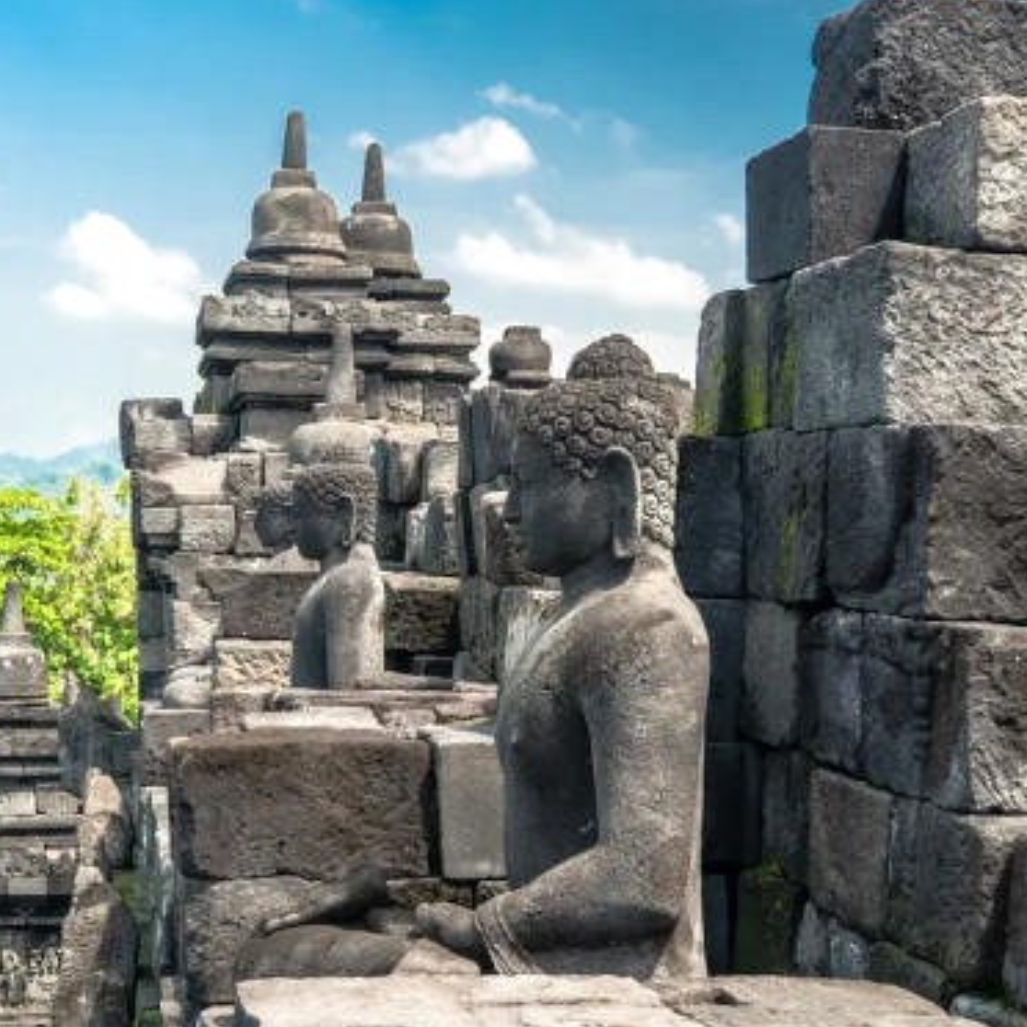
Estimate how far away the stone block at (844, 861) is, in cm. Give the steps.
Edge pixels: (855, 779), (843, 922)
True size ≈ 32.6 cm
Size in pixels = sqrt((855 - 843)^2 + (922 - 779)^2) = 144 px
Focal length ≈ 1980 px
Depth = focal length * true size / size in pixels = 1980 * 32.6 / 144 = 448.2 cm
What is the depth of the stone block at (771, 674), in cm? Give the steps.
Edge pixels: (773, 603), (769, 746)
True size ≈ 35.7 cm
Size in pixels = sqrt((773 - 769)^2 + (746 - 603)^2) = 143 px
Depth = focal length * true size / size in pixels = 1980 * 35.7 / 143 = 494.3 cm
